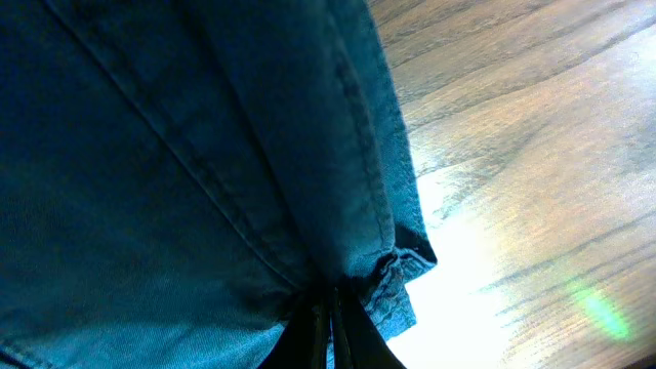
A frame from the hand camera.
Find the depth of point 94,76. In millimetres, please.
67mm
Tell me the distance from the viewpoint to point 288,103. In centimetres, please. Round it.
8cm
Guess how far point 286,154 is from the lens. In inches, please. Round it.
3in
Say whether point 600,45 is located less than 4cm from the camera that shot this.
no
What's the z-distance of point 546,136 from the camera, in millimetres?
101mm
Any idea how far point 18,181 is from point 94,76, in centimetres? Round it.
3cm
